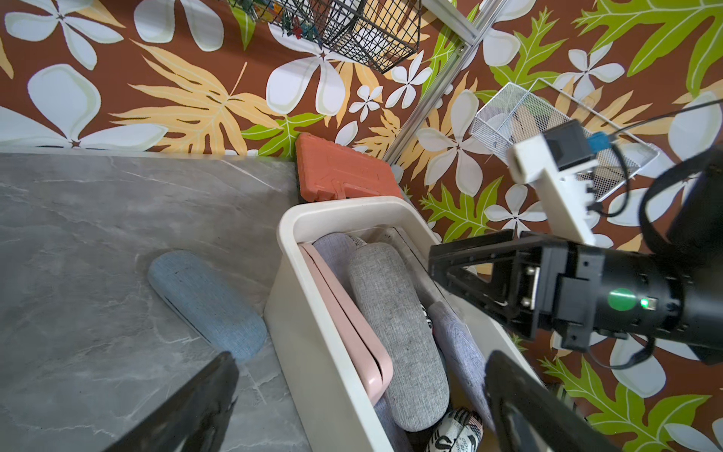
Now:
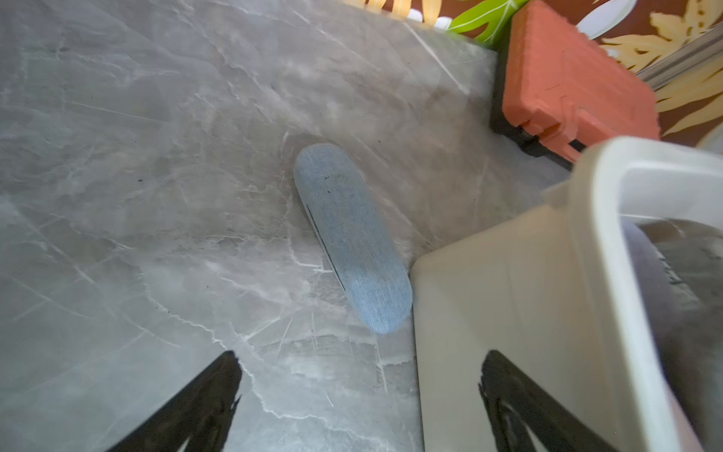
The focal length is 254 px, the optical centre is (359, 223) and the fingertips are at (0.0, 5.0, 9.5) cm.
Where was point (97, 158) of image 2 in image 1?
out of view
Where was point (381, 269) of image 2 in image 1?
[234, 316]
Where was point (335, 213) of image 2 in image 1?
[188, 292]
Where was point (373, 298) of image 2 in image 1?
[232, 336]
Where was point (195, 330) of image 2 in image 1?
[74, 431]
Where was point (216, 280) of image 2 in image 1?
[88, 383]
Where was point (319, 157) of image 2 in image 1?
[168, 261]
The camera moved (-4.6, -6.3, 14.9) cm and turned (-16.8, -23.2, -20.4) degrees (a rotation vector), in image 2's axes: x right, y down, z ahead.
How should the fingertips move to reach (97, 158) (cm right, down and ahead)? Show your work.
Same point in image 1: out of view, so can't triangulate
Estimated depth ≈ 18.9 cm
Right of the camera ≈ -19.6 cm
Down from the camera ≈ -4.5 cm
From the fingertips = (right, down, depth) - fingertips = (-19.6, -4.5, 18.9) - (0.0, 5.0, 9.5) = (-19.6, -9.5, 9.4) cm
Would the fingertips close on that exact spot? no
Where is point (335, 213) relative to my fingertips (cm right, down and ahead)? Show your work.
Same point in image 1: (188, 292)
Lens distortion: small, but non-square pixels can throw off triangulation
Estimated depth ≈ 20.6 cm
Right of the camera = (x - centre x) × depth / focal length = (335 - 359) × 20.6 / 254 = -1.9 cm
Down from the camera = (y - centre y) × depth / focal length = (213 - 223) × 20.6 / 254 = -0.8 cm
From the fingertips = (right, down, depth) - fingertips = (-1.9, -0.8, 20.6) - (0.0, 5.0, 9.5) = (-1.9, -5.8, 11.1) cm
Would the fingertips close on that exact spot? no
